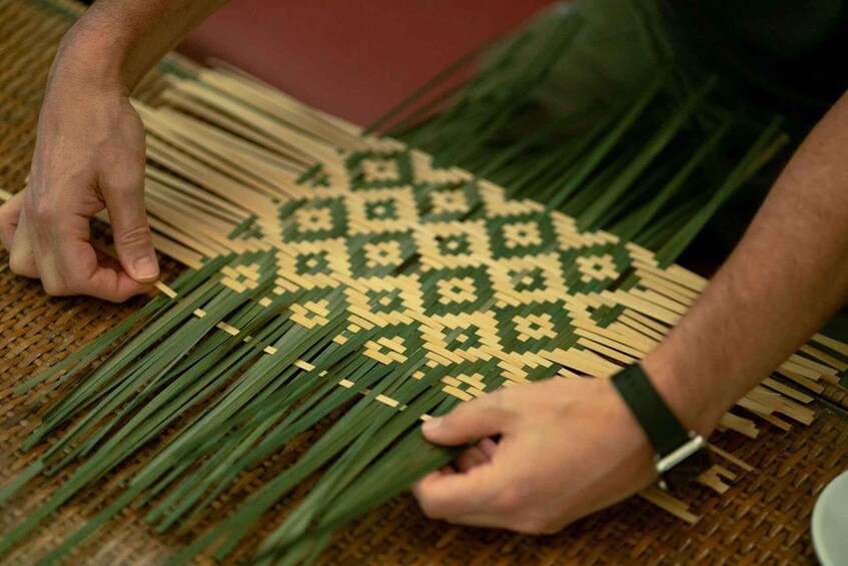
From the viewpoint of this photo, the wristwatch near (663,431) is 68.6 cm away.
